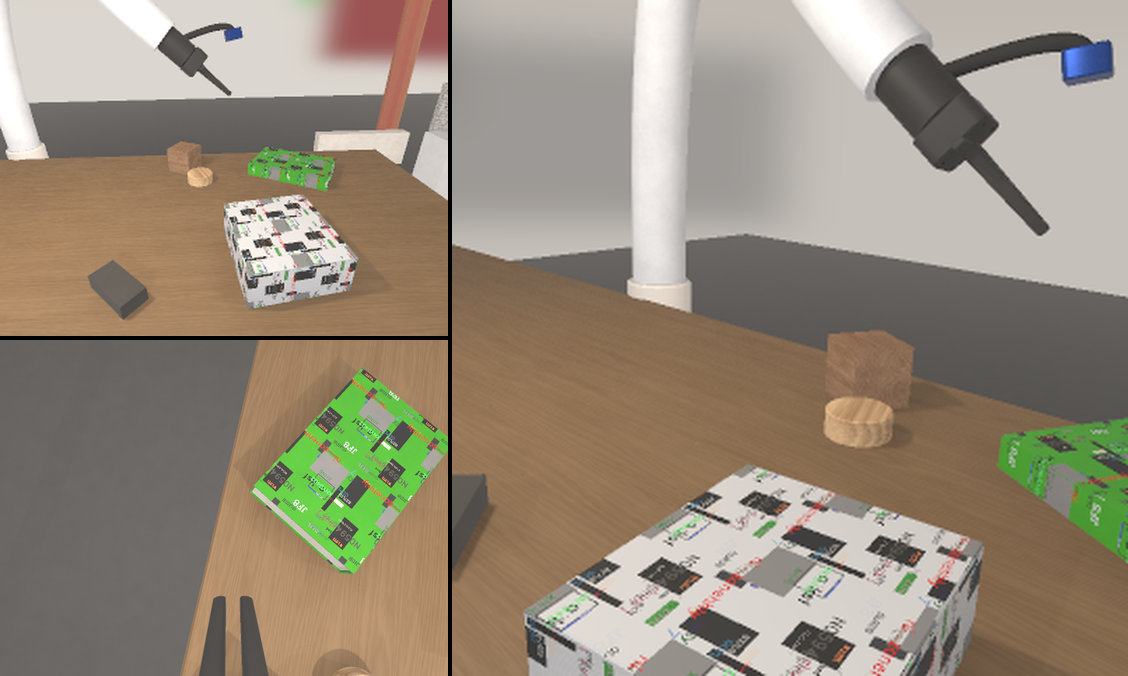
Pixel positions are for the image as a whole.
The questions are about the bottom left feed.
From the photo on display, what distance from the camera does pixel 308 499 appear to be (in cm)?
26.1

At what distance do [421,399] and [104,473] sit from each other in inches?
37.54

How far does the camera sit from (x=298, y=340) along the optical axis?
0.324 m

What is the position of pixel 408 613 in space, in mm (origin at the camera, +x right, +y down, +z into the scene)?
(177, 101, 272)

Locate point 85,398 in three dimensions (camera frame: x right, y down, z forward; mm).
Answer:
(-521, -411, 1068)

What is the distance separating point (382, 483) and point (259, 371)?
17.4 centimetres

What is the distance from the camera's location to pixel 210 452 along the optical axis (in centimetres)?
106.2

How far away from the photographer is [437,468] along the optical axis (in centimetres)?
30.5

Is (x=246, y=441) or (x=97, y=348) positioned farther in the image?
(x=97, y=348)

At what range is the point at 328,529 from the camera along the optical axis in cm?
25.7

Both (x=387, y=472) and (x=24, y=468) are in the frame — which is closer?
(x=387, y=472)

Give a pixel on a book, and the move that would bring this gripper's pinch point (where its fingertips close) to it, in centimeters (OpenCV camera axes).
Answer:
[352,471], offset (11.8, -7.1, 15.8)

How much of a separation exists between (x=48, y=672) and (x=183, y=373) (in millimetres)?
1132

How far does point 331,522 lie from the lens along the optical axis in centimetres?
25.8

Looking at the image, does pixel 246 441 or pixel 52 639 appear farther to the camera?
pixel 52 639

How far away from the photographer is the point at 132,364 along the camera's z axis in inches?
43.70

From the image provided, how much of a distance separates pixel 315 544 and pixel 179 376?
1.040m

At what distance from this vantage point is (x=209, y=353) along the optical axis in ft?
3.753
